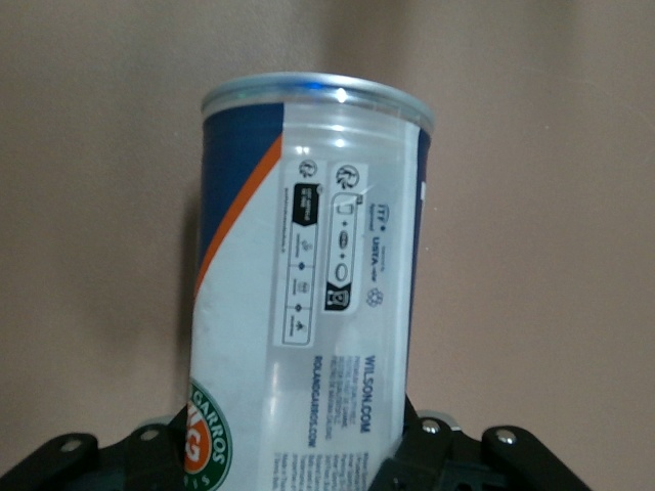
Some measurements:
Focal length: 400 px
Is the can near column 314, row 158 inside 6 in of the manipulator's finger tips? yes
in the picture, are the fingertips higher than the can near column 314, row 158 no
